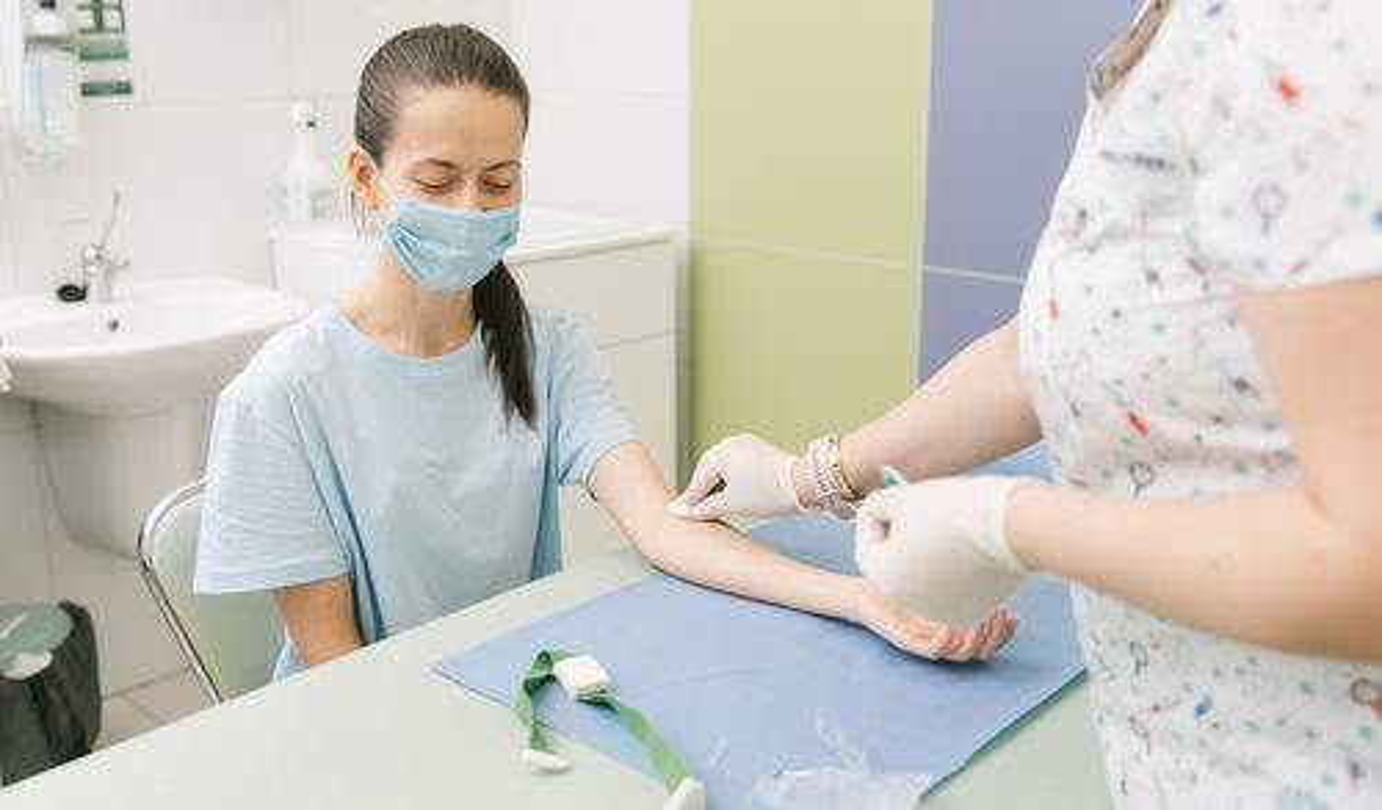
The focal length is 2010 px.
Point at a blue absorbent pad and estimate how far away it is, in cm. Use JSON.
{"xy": [775, 675], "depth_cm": 162.0}
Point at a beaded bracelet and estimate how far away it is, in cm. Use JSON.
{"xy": [827, 476], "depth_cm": 173.6}
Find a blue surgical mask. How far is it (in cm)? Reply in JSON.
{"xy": [446, 239], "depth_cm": 191.0}
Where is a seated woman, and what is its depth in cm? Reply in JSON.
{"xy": [457, 407], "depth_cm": 198.4}
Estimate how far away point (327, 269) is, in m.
3.051
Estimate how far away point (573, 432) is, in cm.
202.6
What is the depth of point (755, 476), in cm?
180.7
